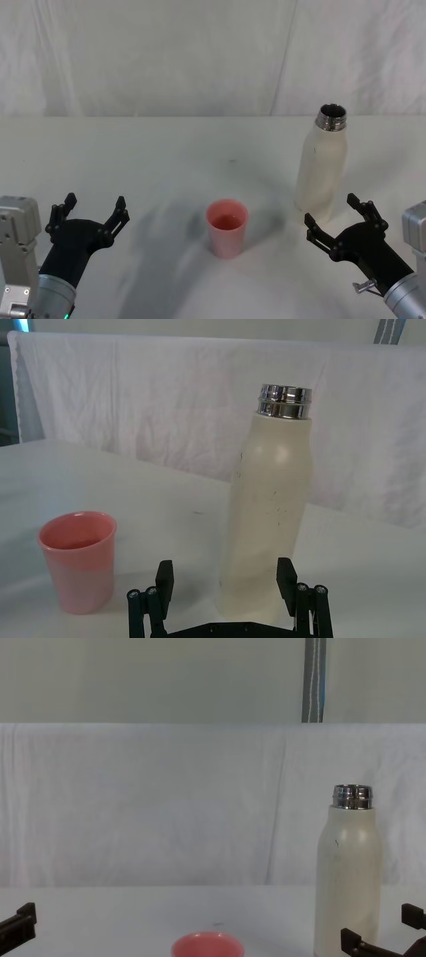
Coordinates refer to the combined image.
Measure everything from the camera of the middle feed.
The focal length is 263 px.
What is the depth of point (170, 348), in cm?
63.3
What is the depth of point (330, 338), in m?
0.684
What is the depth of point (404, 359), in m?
0.458
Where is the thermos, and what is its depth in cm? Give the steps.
Position in the image: (269, 498)
Edge pixels: (230, 498), (304, 510)
Size in pixels = √((304 − 230)² + (510 − 498)²) = 75 px
True size ≈ 6.3 cm
Distance = focal length × true size / size in pixels = 263 × 6.3 / 75 = 22.1 cm
